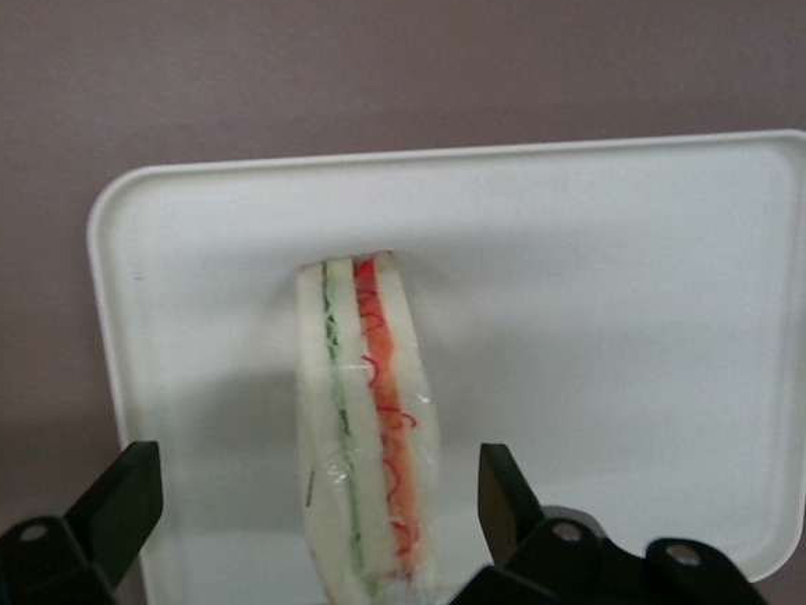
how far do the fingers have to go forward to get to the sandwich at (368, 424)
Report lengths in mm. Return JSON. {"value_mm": 40}
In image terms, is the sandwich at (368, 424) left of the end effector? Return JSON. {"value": false}
